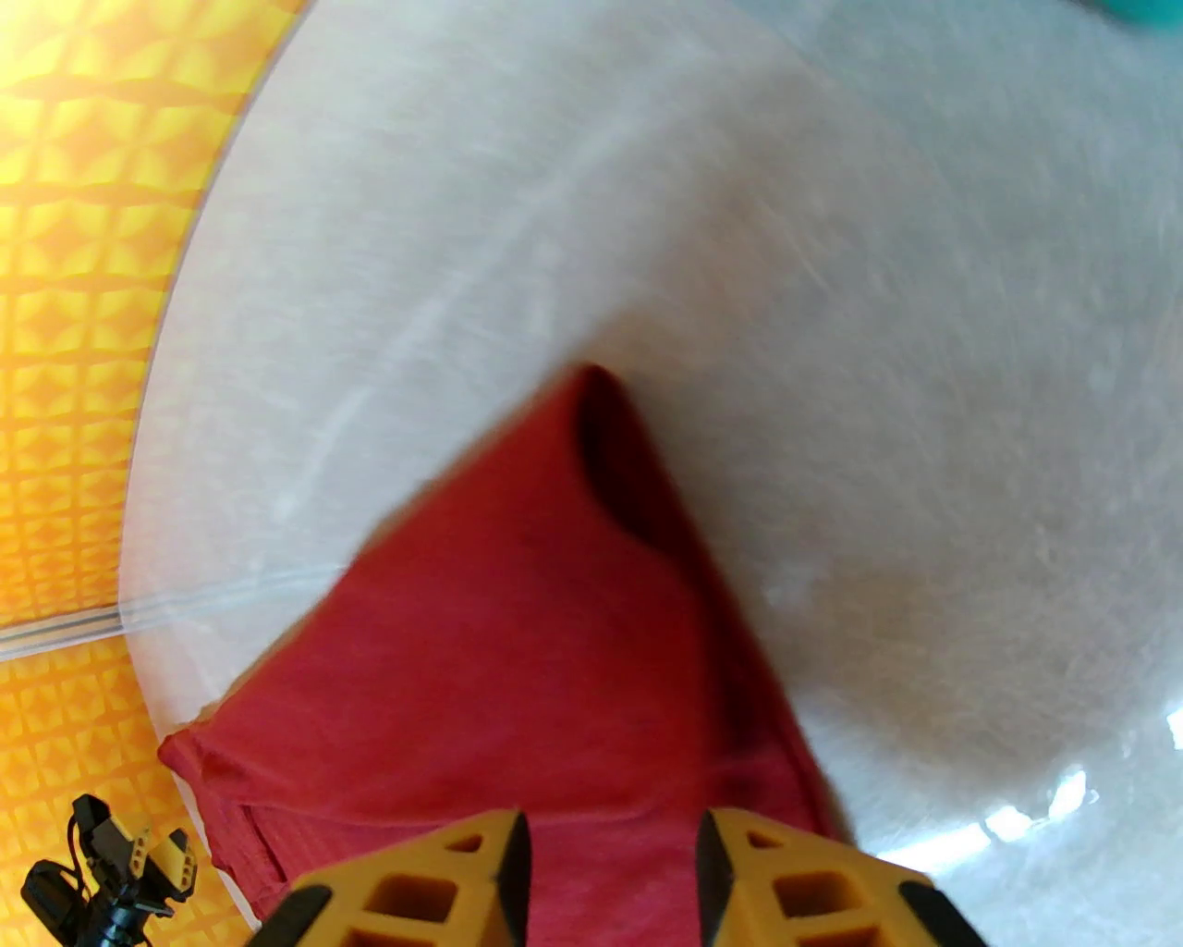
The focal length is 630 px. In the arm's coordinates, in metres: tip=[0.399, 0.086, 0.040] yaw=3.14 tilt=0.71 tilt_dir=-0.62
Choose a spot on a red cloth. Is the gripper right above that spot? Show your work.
Red cloth: at (543, 645)
Where the gripper would land: (692, 745)
Offset right in the image ≈ -0.036 m
Offset up in the image ≈ 0.014 m
Image right, in the arm's axes = (cos(yaw), sin(yaw)) = (cos(3.14), sin(3.14)) = (-1.000, 0.002)
Image up, in the arm's axes = (-sin(yaw), cos(yaw)) = (-0.002, -1.000)
Move = offset right × image right + offset up × image up = -0.036 × (-1.000, 0.002) + 0.014 × (-0.002, -1.000) = (0.036, -0.014) m
Target = tip + move = (0.399, 0.086) + (0.036, -0.014) = (0.435, 0.072) m
Length of the move = √(0.036² + (-0.014)²) = 0.039 m
Lined up (within 0.02 m)? 0.039 ≥ 0.02, so no
